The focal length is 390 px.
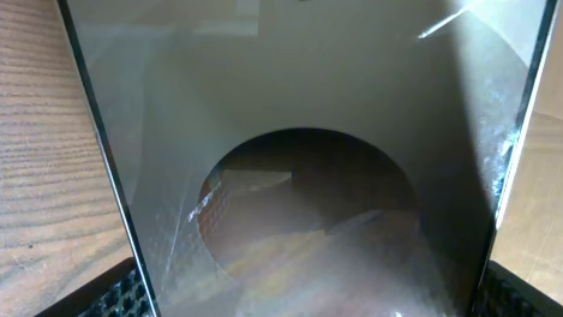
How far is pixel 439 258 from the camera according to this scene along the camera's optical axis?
0.085 meters

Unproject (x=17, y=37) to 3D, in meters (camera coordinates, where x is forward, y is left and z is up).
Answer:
(0.176, 0.115, 0.053)

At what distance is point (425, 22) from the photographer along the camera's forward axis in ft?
0.206

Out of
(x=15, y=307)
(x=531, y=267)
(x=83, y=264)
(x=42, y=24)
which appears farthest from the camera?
(x=531, y=267)

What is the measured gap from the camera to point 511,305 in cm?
7.7

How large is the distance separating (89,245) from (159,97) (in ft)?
0.692

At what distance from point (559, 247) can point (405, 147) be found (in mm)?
891

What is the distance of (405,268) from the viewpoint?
8.7cm

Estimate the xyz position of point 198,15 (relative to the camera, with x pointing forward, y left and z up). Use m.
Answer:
(0.066, 0.014, 0.024)

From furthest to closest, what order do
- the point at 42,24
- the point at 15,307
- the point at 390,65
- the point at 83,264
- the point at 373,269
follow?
1. the point at 83,264
2. the point at 15,307
3. the point at 42,24
4. the point at 373,269
5. the point at 390,65

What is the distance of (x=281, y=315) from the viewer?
0.317 ft

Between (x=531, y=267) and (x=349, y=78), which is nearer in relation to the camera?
(x=349, y=78)

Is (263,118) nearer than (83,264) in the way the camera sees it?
Yes

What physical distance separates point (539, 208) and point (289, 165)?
87.9 centimetres

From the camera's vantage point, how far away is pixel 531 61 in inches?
2.45

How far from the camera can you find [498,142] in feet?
0.230

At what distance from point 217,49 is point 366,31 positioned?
0.026 metres

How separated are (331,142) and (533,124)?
85.6 cm

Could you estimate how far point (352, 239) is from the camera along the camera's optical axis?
0.085 metres

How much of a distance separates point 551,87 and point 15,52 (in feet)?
2.841

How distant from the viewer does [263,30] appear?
6.6 cm

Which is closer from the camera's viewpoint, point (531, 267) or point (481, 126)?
point (481, 126)

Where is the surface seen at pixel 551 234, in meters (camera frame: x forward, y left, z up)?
(0.761, -0.556, -0.158)
